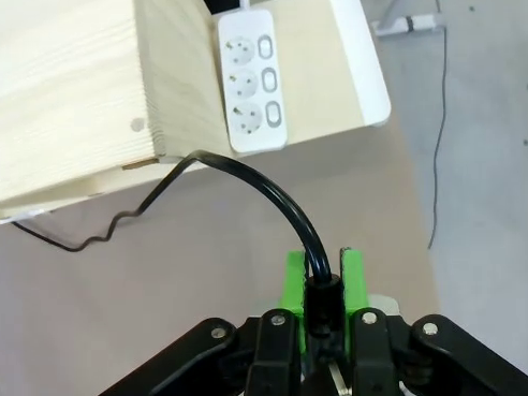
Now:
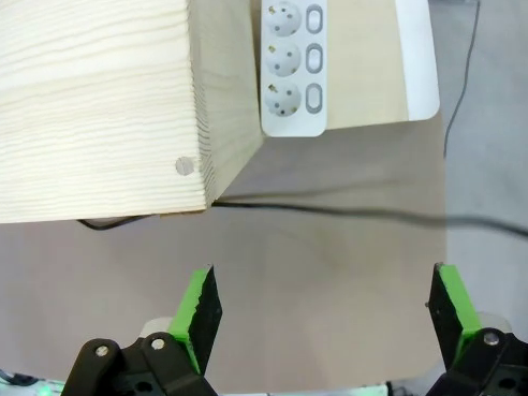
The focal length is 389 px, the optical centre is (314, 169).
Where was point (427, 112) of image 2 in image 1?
[380, 115]
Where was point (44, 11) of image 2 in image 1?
[38, 34]
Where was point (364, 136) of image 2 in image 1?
[330, 149]
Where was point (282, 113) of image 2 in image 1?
[249, 132]
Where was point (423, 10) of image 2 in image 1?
[362, 24]
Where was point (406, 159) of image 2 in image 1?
[372, 165]
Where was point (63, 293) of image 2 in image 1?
[71, 333]
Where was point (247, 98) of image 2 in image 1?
[208, 112]
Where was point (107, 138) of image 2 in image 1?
[83, 115]
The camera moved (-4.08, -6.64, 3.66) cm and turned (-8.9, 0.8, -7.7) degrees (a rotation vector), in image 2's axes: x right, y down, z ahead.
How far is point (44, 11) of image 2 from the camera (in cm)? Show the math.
Match in image 1: (38, 34)
Lens distortion: too large to triangulate
Depth ≈ 13.9 cm
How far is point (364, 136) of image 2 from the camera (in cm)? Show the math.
Match in image 1: (330, 149)
Lens distortion: small
Without the rotation = (330, 149) rotated by (8.9, -0.8, 7.7) degrees = (332, 90)
Parallax in y = 90 − 136 = -46 px
Pixels from centre = 90 − 169 = -79 px
Depth = (focal length × move down − pixels from centre × move ahead) / parallax = (389 × (-6.64) − (-79) × 3.66) / (-46) = (-2582.96 − (-289.14)) / (-46) = -2293.82 / (-46) = 49.9 cm
